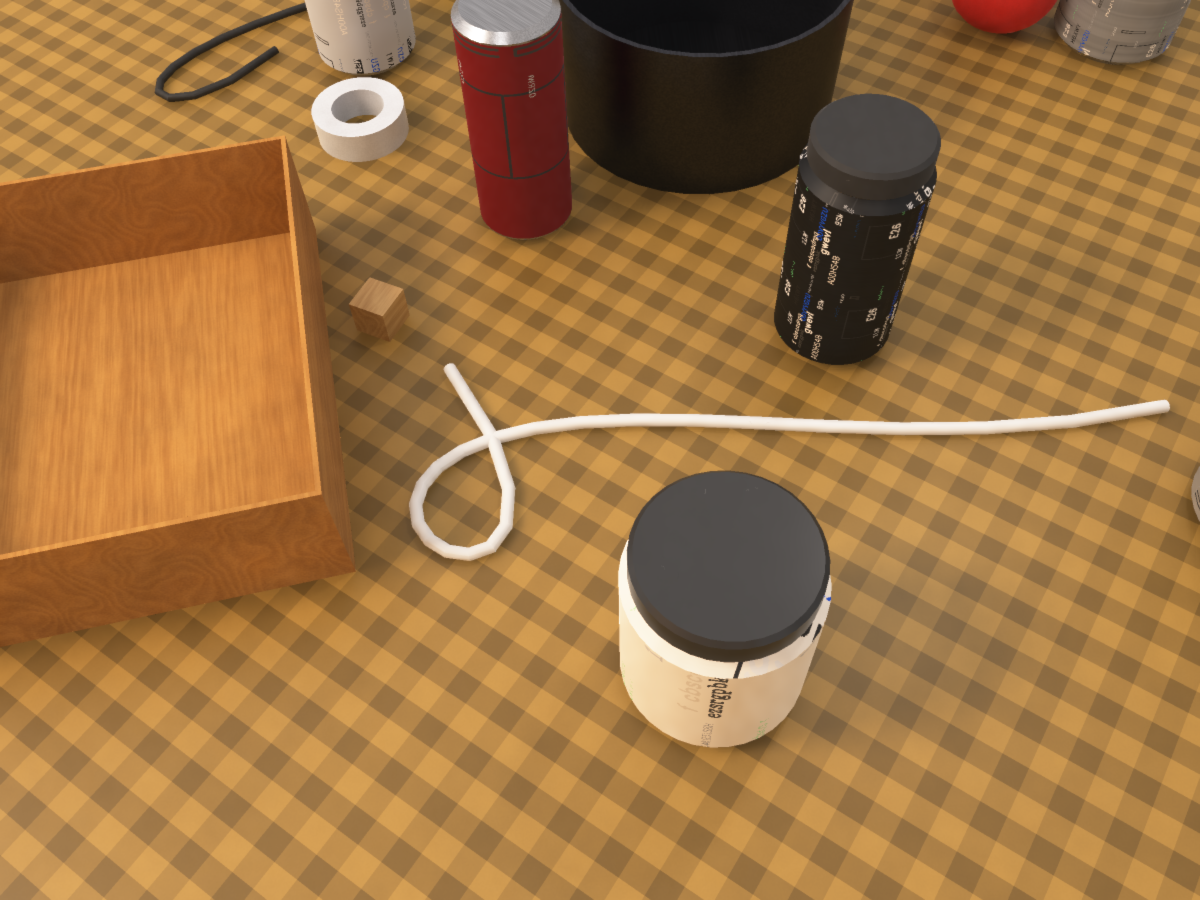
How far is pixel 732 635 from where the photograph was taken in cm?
36.9

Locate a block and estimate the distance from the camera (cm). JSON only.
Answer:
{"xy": [379, 309], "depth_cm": 55.9}

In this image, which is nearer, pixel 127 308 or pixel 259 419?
pixel 259 419

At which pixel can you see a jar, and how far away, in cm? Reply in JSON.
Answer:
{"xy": [721, 606], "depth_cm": 37.5}

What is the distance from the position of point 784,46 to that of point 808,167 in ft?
0.371

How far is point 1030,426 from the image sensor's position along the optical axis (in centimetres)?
52.8

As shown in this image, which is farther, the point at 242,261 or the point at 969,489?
the point at 242,261

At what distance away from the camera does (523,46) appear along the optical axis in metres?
0.507

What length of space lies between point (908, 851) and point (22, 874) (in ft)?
1.142

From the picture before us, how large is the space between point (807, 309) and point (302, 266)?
0.814 ft

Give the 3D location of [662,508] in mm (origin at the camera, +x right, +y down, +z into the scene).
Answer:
(23, 22, 398)

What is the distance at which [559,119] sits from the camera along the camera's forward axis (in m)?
0.557

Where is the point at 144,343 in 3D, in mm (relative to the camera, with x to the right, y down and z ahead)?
(-242, -57, 573)

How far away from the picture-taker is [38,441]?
539 millimetres

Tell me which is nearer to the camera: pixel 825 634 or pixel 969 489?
pixel 825 634

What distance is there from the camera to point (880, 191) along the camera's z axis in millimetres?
458

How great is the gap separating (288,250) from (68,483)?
0.175 m

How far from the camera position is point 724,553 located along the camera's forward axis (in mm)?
386

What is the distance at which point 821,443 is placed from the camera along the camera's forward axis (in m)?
0.531
